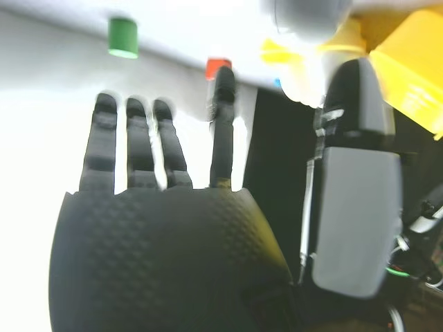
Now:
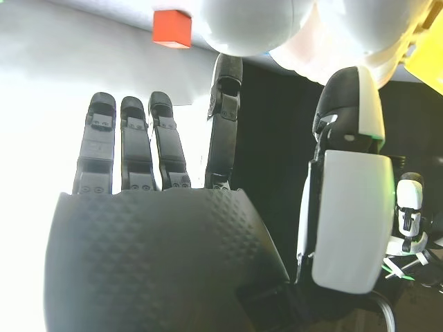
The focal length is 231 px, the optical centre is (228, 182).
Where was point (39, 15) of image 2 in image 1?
[127, 57]
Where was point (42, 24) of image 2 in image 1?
[128, 63]
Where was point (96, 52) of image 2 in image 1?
[159, 82]
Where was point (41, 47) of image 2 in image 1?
[125, 78]
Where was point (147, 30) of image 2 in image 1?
[193, 67]
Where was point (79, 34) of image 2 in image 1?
[149, 70]
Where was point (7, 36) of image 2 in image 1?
[107, 70]
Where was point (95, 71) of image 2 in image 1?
[156, 96]
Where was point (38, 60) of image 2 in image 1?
[123, 86]
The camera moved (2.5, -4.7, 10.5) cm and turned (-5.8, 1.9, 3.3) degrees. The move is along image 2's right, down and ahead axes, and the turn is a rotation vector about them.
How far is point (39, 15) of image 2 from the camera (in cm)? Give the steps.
Match in image 1: (127, 57)
Lens distortion: too large to triangulate
Depth by eye: about 26.7 cm
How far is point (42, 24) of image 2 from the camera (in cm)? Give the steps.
Match in image 1: (128, 63)
Lens distortion: too large to triangulate
Depth by eye: about 27.0 cm
